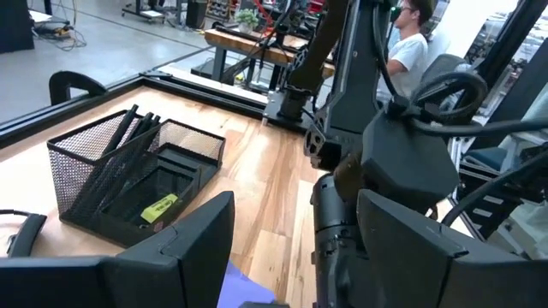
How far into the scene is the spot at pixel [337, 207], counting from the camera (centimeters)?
23.3cm.

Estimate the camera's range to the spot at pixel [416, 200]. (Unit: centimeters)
17.4cm.

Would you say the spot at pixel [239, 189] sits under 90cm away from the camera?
Yes.

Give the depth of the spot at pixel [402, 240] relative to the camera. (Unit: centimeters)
7.5cm.

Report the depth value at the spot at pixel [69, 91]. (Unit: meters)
0.530m.

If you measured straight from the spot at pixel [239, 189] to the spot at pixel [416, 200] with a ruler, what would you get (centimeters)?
29.5cm.

